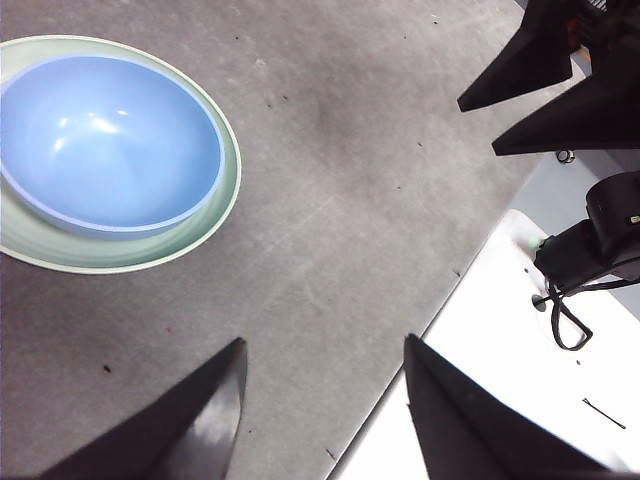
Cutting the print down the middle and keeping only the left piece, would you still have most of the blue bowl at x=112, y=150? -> Yes.
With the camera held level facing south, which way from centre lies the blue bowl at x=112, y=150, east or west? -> East.
